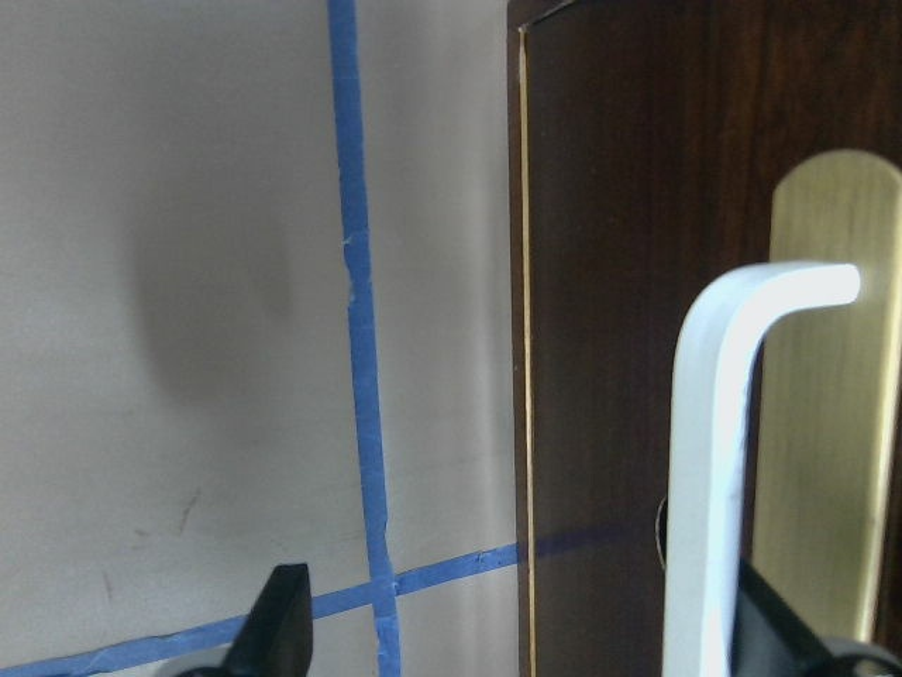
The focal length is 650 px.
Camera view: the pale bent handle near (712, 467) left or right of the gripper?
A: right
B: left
A
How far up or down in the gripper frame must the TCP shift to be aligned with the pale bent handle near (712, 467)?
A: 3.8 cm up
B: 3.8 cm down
A
